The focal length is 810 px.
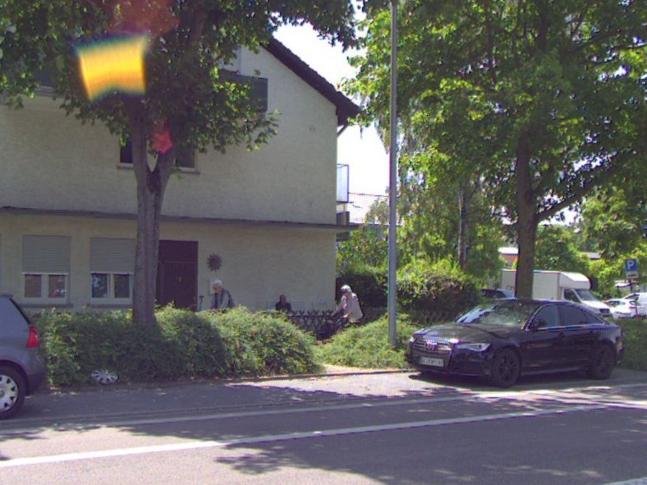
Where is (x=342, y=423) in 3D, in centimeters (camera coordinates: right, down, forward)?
(18, 190, 890)

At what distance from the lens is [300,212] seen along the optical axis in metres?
24.1

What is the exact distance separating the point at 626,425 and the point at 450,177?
1661cm

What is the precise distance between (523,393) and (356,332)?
4.91 m

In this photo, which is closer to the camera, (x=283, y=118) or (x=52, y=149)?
(x=52, y=149)

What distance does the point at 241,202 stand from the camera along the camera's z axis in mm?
23068

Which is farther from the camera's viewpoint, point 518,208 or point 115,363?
point 518,208

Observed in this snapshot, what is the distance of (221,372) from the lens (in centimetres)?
1319

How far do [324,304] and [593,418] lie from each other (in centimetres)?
1107

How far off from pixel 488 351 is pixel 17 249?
38.9ft

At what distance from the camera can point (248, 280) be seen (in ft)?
75.8

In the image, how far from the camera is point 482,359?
47.3 ft

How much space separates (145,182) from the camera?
1342 cm

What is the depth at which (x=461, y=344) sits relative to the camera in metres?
14.3

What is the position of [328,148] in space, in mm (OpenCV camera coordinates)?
(56, -2709, 24660)

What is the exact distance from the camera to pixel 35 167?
65.4ft

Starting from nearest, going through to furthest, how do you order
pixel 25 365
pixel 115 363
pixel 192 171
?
pixel 25 365 → pixel 115 363 → pixel 192 171

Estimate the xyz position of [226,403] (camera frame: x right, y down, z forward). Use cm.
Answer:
(-129, 204, 1058)

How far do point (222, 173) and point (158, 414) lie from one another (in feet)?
45.6

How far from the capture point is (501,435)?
27.8 ft

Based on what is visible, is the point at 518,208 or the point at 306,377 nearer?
the point at 306,377

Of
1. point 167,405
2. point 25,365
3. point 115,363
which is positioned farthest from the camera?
point 115,363

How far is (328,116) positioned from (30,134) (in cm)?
901
